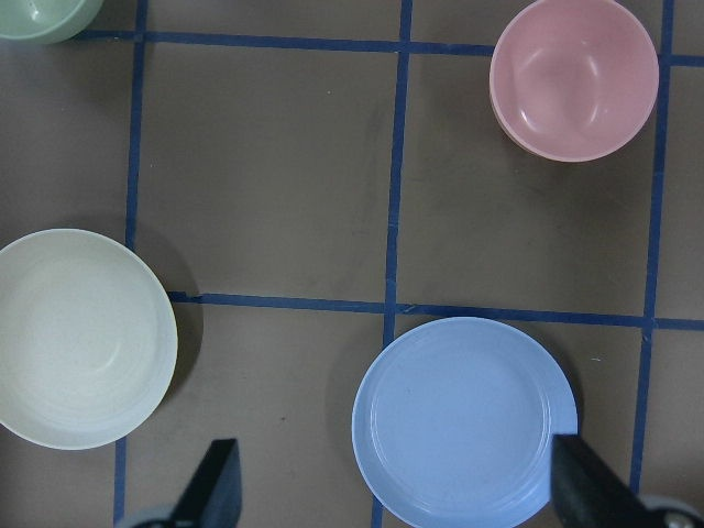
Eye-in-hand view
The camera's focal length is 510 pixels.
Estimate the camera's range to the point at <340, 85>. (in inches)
Somewhere near 18.7 inches.

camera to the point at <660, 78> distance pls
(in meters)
0.465 meters.

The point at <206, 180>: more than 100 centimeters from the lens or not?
no

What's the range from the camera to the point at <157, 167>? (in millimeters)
Close to 481 millimeters.

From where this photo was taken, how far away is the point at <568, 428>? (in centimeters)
46.2 centimeters or so.

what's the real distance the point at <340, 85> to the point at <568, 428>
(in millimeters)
I get 376 millimeters.

